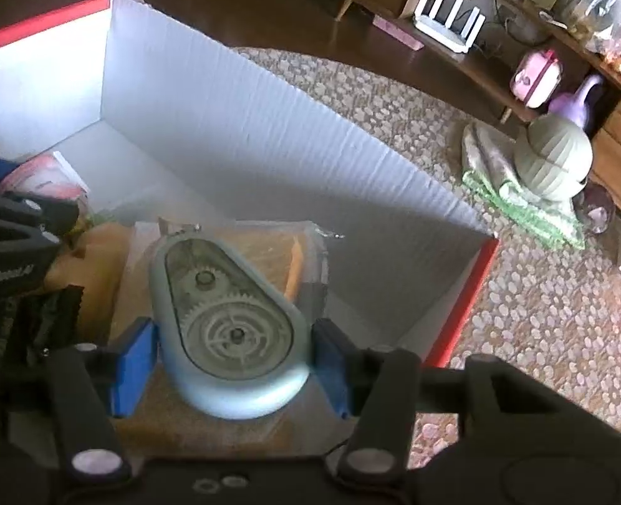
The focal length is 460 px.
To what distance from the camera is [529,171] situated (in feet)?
1.44

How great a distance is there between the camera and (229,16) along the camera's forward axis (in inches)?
61.67

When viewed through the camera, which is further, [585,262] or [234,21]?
[234,21]

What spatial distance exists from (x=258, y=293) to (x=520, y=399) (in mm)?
94

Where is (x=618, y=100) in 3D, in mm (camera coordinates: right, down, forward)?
(1049, -467, 1240)

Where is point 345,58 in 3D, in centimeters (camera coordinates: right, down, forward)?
(14.3, -70.4, 160.1)

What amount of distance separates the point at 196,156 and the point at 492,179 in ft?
0.99

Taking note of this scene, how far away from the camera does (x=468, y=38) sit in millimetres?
1579

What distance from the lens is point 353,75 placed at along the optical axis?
19.54 inches

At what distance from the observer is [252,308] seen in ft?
0.49

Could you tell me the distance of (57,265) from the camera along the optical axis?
191mm

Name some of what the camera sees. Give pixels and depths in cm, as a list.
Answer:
- table [557, 324]: 36.3 cm
- pink printed packet [39, 177]: 19.0 cm
- pale green correction-tape dispenser [224, 324]: 14.3 cm
- open red cardboard box [220, 88]: 25.5 cm

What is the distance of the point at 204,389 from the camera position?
12.6 cm

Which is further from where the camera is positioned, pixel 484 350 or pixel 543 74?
pixel 543 74

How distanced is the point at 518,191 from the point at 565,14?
4.419 ft

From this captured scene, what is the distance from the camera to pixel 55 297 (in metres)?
0.17

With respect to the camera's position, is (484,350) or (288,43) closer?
(484,350)

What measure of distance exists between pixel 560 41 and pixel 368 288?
161.6 cm
